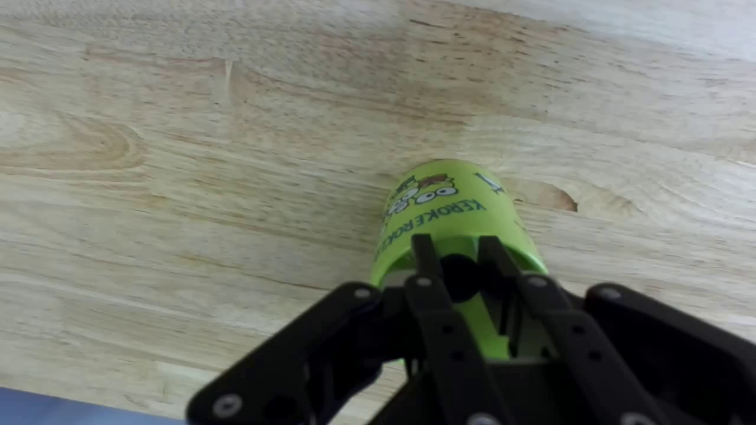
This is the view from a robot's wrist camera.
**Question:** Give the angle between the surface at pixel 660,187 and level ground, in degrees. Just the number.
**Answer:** 0

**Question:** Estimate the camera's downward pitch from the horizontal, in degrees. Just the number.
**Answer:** 63

